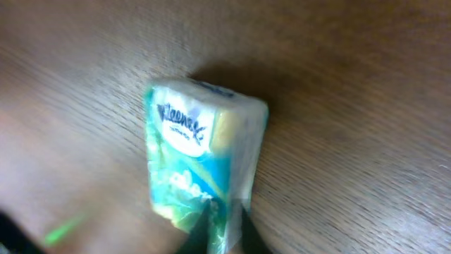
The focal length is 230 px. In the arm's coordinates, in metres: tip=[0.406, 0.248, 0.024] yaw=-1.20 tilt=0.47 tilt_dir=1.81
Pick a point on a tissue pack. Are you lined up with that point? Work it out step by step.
Tissue pack: at (201, 166)
Where the gripper would land: (222, 210)
Gap right in the image ≈ -0.003 m
Gap up in the image ≈ 0.026 m
Image right, in the arm's axes = (cos(yaw), sin(yaw)) = (cos(-1.20), sin(-1.20)) = (0.362, -0.932)
Image up, in the arm's axes = (-sin(yaw), cos(yaw)) = (0.932, 0.362)
Move = gap right × image right + gap up × image up = -0.003 × (0.362, -0.932) + 0.026 × (0.932, 0.362) = (0.023, 0.012) m
New position = tip + move = (0.406, 0.248) + (0.023, 0.012) = (0.429, 0.260) m
Length of the move = √(0.023² + 0.012²) = 0.026 m
Lined up (within 0.02 m)? 0.026 ≥ 0.02, so no
